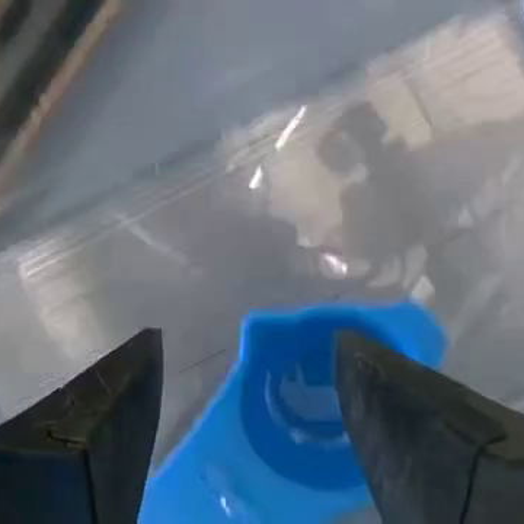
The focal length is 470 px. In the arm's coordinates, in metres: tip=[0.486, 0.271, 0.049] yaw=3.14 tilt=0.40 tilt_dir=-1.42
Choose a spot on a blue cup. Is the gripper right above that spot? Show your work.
Blue cup: at (319, 401)
Where the gripper would land: (248, 336)
Error right in the image ≈ 0.019 m
Error up in the image ≈ -0.017 m
Image right, in the arm's axes = (cos(yaw), sin(yaw)) = (cos(3.14), sin(3.14)) = (-1.000, 0.002)
Image up, in the arm's axes = (-sin(yaw), cos(yaw)) = (-0.002, -1.000)
Move = error right · image right + error up · image up = 0.019 · (-1.000, 0.002) + (-0.017) · (-0.002, -1.000) = (-0.019, 0.017) m
Goal = tip + move = (0.486, 0.271) + (-0.019, 0.017) = (0.467, 0.288) m
Distance to move = √((-0.019)² + 0.017²) = 0.025 m
Lined up (within 0.02 m)? 0.025 ≥ 0.02, so no
